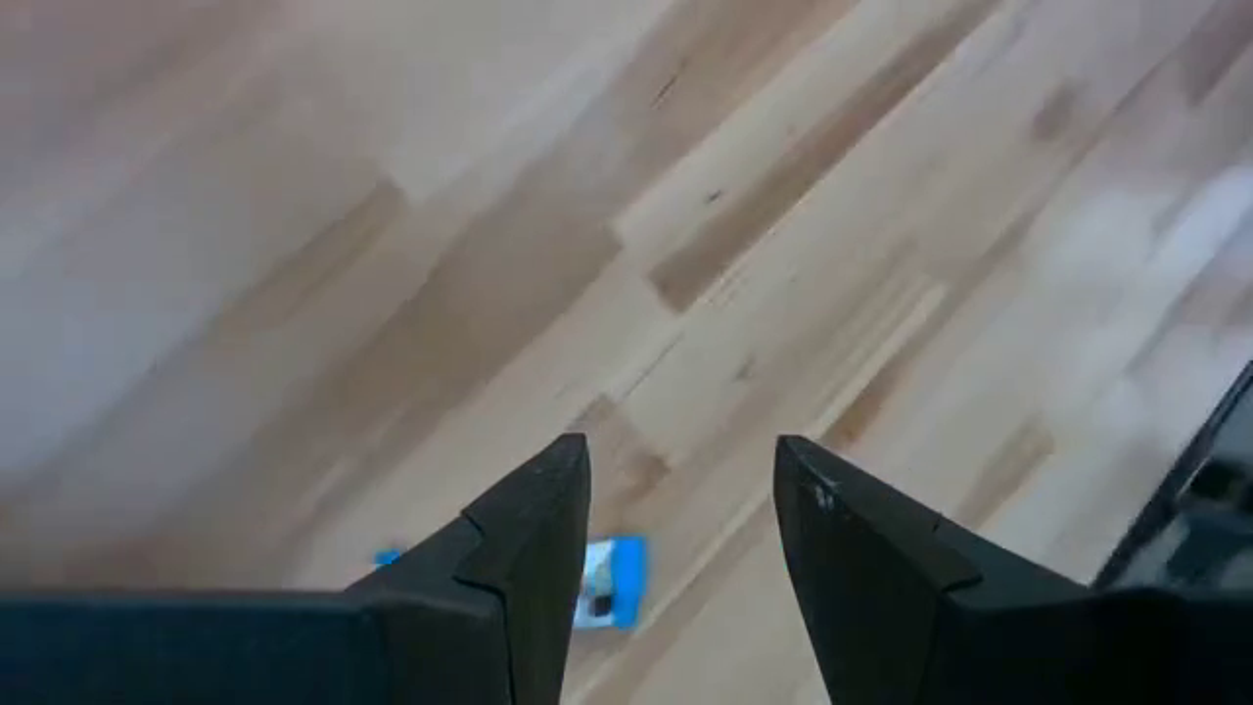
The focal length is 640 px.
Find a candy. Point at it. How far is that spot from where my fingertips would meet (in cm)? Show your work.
Where the fingertips would meet: at (689, 468), depth ~ 11.0 cm
Candy: at (611, 584), depth ~ 23.4 cm
Ahead = object depth - fingertip depth = 23.4 - 11.0 = 12.4 cm
Right of the fingertips ~ -1.7 cm
Down from the fingertips ~ 6.5 cm
Total distance = sqrt(ahead**2 + right**2 + down**2) = sqrt(12.4**2 + (-1.7)**2 + 6.5**2) = 14.1 cm
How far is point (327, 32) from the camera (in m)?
0.181
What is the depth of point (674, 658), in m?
0.263
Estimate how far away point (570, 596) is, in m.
0.087
